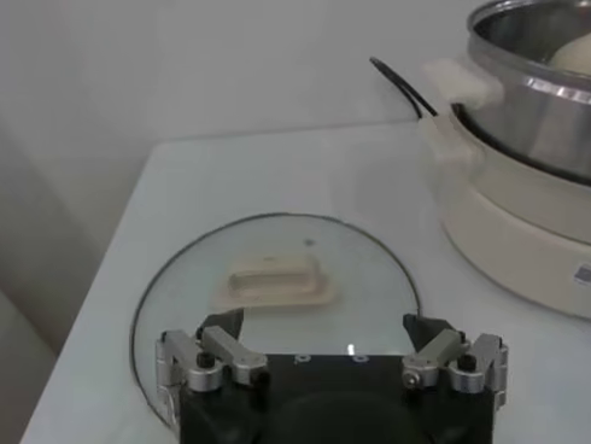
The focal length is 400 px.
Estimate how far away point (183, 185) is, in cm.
56.0
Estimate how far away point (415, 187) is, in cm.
53.8
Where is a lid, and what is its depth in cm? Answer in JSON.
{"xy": [321, 286], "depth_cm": 37.3}
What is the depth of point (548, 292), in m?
0.36
